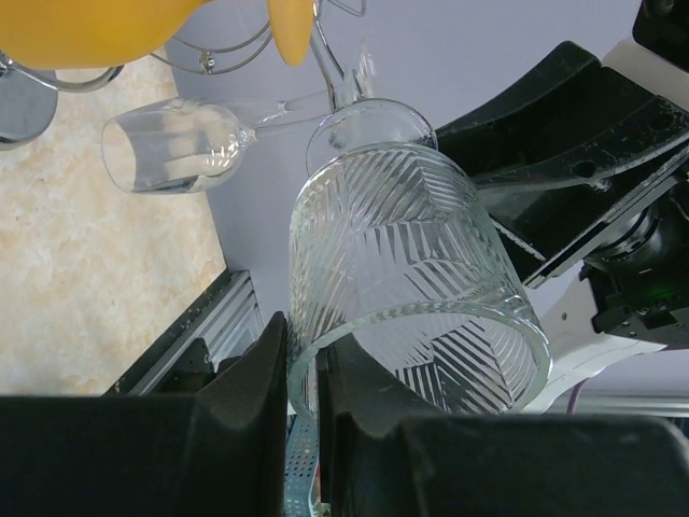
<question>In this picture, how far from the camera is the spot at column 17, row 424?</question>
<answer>3.2 cm.</answer>
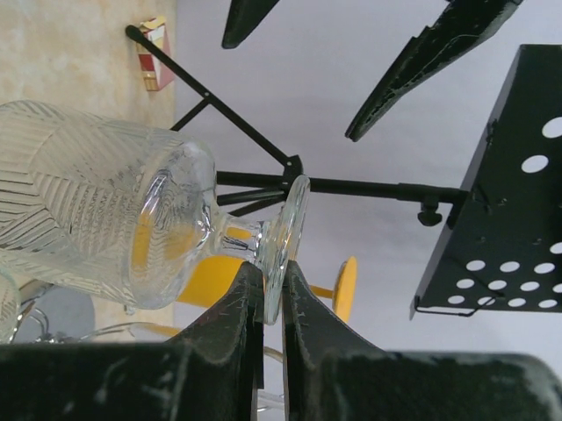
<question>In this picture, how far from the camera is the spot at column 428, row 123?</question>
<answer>65.4 cm.</answer>
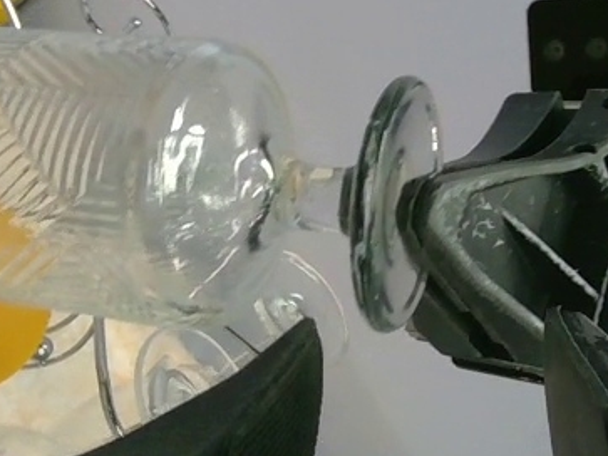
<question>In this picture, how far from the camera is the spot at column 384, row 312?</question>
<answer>16.2 cm.</answer>
